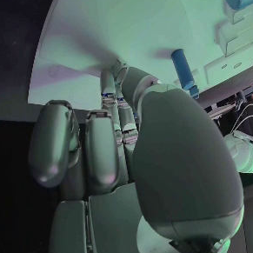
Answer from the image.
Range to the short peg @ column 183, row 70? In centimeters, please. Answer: Looks like 11.1 cm.
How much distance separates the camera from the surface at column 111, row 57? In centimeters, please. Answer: Roughly 11.9 cm from the viewpoint.
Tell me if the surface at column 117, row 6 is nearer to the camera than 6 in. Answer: Yes.
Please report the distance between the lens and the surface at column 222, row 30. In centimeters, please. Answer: It's 9.4 cm away.
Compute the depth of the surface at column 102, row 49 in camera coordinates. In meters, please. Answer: About 0.106 m.
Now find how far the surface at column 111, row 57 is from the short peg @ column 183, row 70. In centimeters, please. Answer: Looks like 8.1 cm.
